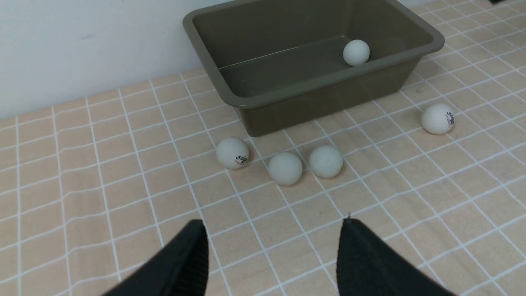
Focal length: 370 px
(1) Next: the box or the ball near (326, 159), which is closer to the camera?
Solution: ball
